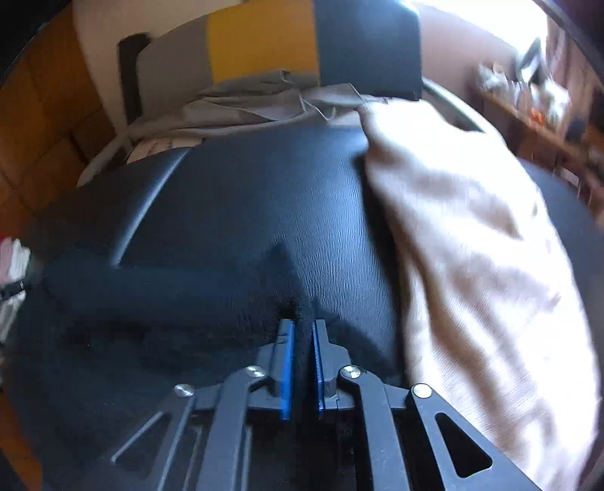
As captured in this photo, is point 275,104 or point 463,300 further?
point 275,104

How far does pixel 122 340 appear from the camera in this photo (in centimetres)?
13.0

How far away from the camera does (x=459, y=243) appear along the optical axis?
14.9 centimetres

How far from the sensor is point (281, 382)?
7.4 centimetres

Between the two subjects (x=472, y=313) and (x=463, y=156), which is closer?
(x=472, y=313)

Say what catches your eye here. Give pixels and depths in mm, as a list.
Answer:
- black leather seat [264, 196]: 247 mm
- beige cloth [472, 246]: 146 mm

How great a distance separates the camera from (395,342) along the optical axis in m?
0.14

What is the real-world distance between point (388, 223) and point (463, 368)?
13.7 centimetres

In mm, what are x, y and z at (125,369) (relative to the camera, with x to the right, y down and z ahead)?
(-126, 76, 114)

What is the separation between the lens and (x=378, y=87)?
0.60 meters

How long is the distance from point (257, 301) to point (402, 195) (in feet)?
0.48

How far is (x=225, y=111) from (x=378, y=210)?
62.9 centimetres

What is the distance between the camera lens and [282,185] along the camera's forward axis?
0.26 metres

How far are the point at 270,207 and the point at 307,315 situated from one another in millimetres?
131

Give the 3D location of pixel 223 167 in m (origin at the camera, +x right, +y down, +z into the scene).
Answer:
(-0.112, -0.135, 0.296)

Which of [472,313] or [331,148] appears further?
[331,148]

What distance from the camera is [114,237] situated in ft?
0.79

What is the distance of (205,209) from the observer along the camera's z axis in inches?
9.66
